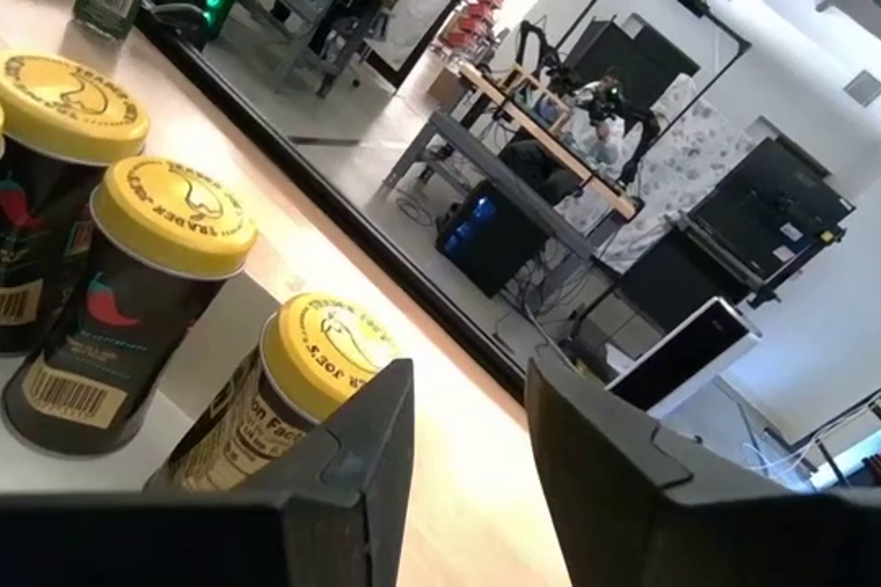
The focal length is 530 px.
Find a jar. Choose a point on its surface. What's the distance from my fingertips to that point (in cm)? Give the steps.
Where the fingertips would meet: pixel (479, 383), depth ≈ 10.9 cm
Jar: pixel (173, 238), depth ≈ 15.7 cm
Ahead = object depth - fingertip depth = 15.7 - 10.9 = 4.8 cm
Right of the fingertips ≈ -8.6 cm
Down from the fingertips ≈ -3.4 cm
Straight-line distance = √(ahead² + right² + down²) = √(4.8² + (-8.6)² + (-3.4)²) = 10.4 cm
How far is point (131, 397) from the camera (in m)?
0.188
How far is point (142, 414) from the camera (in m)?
0.212
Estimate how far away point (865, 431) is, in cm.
349.2
